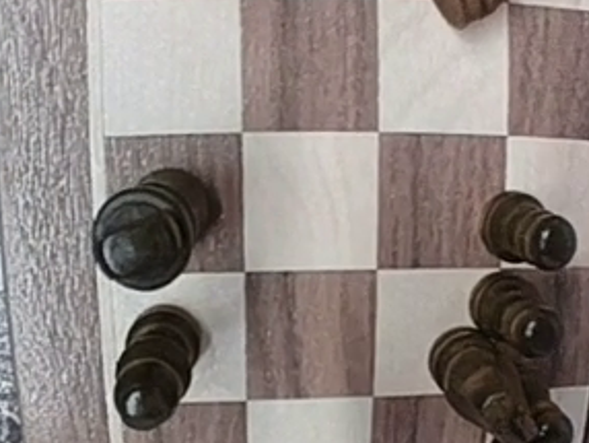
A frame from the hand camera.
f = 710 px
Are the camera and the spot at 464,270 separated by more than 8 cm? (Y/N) Y
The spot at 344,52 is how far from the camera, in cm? It's about 15.0 cm away.
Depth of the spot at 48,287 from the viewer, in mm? Approximately 152 mm.
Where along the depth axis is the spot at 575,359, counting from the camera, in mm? Estimated at 165 mm.
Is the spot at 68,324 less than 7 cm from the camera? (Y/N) N
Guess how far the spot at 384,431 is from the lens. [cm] Roughly 16.4 cm.
